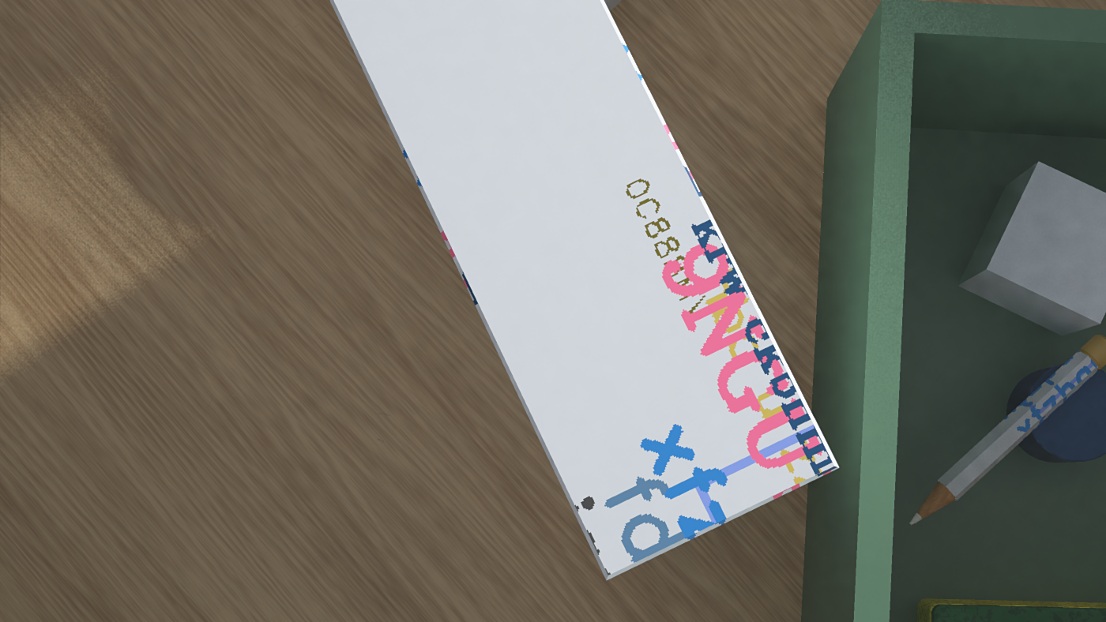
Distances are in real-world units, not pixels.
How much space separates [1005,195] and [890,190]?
0.127 metres

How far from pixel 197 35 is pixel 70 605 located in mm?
232

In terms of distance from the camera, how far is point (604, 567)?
0.294 meters

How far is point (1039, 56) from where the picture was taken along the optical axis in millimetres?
464

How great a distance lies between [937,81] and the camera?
500 mm

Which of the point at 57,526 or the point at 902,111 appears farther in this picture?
the point at 57,526

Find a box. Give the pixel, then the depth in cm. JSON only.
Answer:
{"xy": [591, 265], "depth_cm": 30.2}

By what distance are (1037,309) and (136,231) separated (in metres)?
0.350

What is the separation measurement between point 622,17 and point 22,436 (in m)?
0.290

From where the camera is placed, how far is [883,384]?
0.437m

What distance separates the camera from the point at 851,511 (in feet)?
1.467

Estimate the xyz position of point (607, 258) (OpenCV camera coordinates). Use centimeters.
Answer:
(1.1, -1.1, 30.2)

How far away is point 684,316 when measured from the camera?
0.983 feet

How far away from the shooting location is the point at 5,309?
575mm

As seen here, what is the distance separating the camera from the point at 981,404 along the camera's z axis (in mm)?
551

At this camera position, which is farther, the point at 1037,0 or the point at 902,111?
the point at 1037,0

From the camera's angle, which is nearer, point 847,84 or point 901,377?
point 847,84

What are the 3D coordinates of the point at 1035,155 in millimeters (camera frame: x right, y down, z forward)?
(188, -61, 561)

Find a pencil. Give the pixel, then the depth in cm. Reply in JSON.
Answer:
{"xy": [1016, 426], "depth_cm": 51.3}
